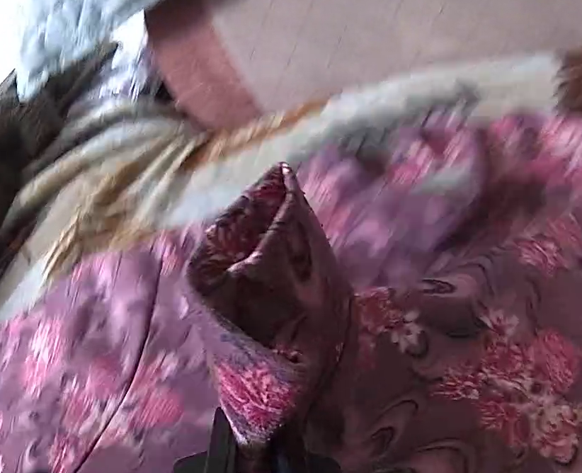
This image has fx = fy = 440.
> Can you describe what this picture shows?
A black gripper holds up a fold of purple fabric with pink flowers, with more of the fabric spread around it and a cream and brown cloth behind.
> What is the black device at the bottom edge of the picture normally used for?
Gripping and holding things
> Farther one, pixel (546, 299) or pixel (181, 175)?
pixel (181, 175)
> Pixel (147, 399) vs the purple floral garment at (560, 360), which is nearer the lens?
purple floral garment at (560, 360)
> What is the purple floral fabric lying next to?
It is next to a cream cloth with brown and grey patches.
